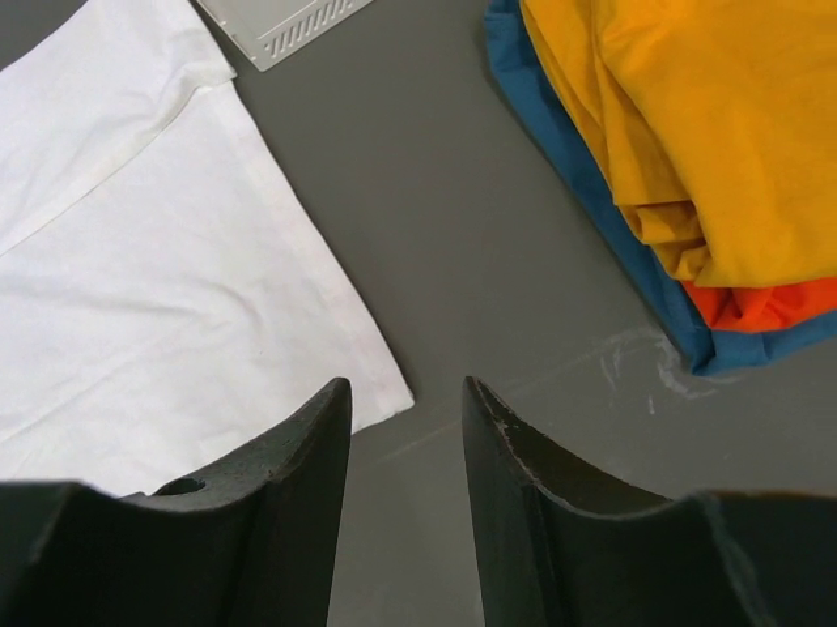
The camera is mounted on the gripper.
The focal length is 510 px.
Relative to my fingers, the white perforated rack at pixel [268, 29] is on my left.
Laterally, the white cloth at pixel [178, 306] lies away from the gripper tips by 15.4 cm to the left.
The approach-axis offset between the TCP and the white cloth is 14.1 cm.
Along where the gripper points, the separation between its tips and the white perforated rack is 25.3 cm.
